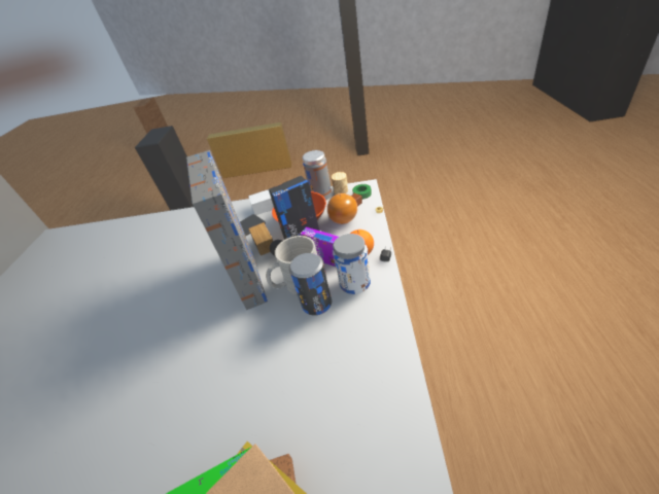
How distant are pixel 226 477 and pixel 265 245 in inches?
20.67

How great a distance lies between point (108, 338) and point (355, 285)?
1.819 ft

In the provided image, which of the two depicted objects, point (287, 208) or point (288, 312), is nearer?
point (288, 312)

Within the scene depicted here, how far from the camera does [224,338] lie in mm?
703

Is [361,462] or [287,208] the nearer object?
[361,462]

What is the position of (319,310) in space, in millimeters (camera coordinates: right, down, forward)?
(-20, 128, 695)

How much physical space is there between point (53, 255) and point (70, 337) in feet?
1.326

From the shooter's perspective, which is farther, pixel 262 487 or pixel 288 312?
pixel 288 312

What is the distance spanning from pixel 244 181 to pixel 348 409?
2.252m

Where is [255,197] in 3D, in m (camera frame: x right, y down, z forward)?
(-0.219, -0.149, 1.021)

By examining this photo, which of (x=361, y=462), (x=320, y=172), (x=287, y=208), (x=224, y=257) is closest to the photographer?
(x=361, y=462)

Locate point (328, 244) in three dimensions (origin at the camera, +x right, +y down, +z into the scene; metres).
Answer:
(-0.001, -0.006, 0.762)

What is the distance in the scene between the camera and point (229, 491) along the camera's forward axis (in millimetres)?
419

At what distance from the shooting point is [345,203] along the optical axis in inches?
34.39

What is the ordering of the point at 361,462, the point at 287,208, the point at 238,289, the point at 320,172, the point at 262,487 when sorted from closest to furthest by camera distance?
1. the point at 262,487
2. the point at 361,462
3. the point at 238,289
4. the point at 287,208
5. the point at 320,172

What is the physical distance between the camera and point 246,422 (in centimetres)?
56.7

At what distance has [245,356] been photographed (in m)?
0.662

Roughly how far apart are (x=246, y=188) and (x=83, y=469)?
209.3 centimetres

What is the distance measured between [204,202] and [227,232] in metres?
0.072

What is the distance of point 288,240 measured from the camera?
29.56 inches

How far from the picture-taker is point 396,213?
1.983 metres

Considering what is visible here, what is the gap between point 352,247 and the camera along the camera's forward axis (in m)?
0.667

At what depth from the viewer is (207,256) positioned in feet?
2.995
